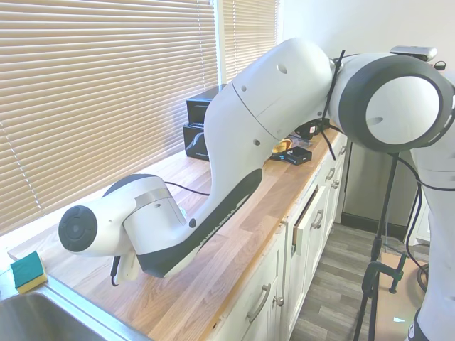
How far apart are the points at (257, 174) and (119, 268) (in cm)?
37.3
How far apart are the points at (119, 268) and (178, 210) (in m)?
0.209
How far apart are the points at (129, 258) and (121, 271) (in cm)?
2.7
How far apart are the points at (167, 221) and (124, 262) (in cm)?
19.9
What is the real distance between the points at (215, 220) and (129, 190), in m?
0.159
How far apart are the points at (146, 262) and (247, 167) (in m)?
0.225
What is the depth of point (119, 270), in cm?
57.1
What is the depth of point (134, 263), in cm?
60.9
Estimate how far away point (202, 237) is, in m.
0.416
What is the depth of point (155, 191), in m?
0.468
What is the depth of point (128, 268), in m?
0.581
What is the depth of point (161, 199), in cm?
46.6
